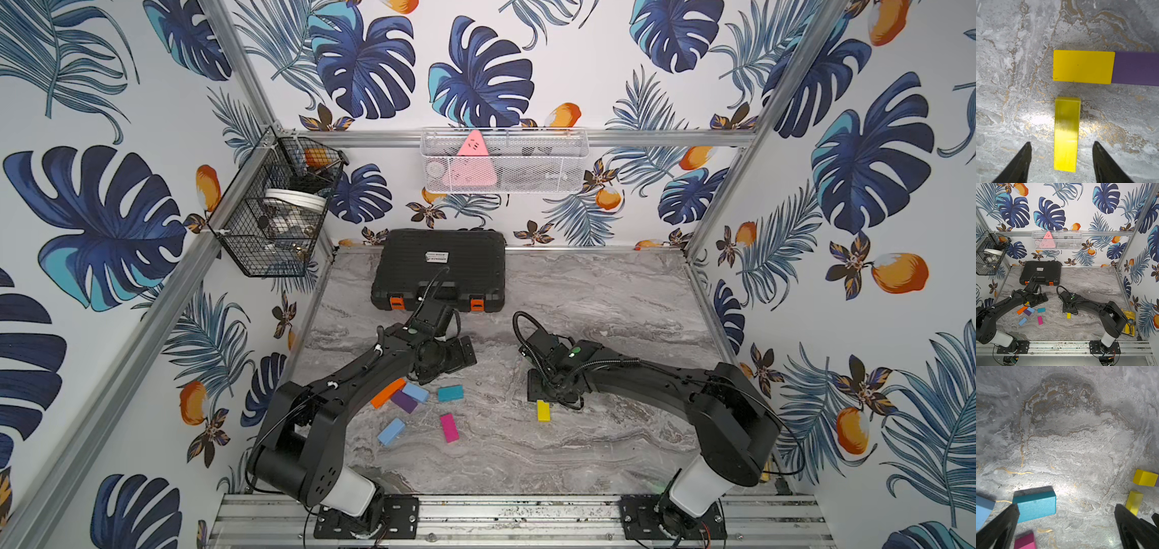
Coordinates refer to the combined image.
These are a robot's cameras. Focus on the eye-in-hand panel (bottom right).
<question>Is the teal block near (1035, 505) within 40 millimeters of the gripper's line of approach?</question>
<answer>No</answer>
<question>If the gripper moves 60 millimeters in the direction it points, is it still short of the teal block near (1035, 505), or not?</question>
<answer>No</answer>
